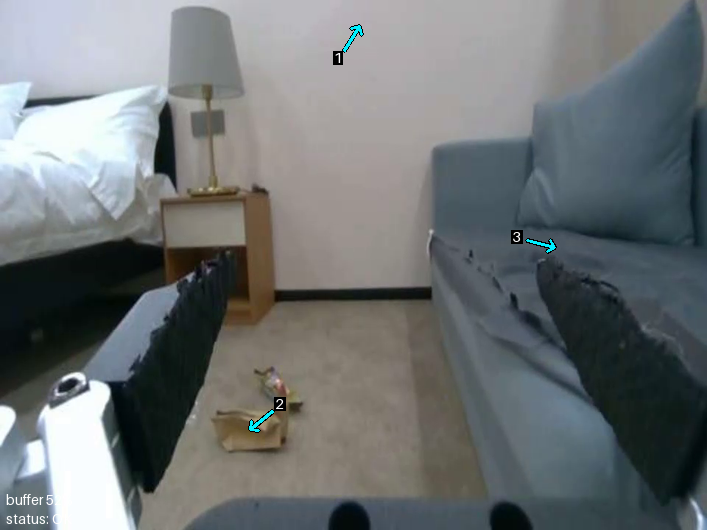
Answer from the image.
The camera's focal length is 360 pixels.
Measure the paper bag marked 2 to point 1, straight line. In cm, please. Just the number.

147.9

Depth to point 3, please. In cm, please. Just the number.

93.4

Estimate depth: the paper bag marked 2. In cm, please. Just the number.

86.0

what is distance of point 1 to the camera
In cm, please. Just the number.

172.6

